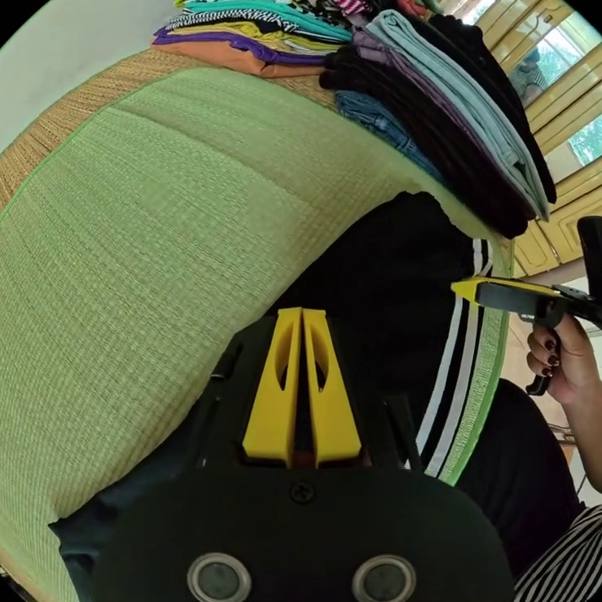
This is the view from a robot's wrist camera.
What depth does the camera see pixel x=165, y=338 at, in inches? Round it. The distance from the camera to pixel x=165, y=338 is 9 in.
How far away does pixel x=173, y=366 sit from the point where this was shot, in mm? The camera is separated from pixel x=173, y=366 by 218 mm.
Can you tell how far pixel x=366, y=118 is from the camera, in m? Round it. In this image, the depth of pixel x=366, y=118 is roughly 0.36 m.
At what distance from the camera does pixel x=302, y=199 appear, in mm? The range from the camera to pixel x=302, y=199 is 301 mm.
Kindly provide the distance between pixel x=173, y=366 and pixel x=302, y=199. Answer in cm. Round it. The distance from pixel x=173, y=366 to pixel x=302, y=199 is 27 cm.
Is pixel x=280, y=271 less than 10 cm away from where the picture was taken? no
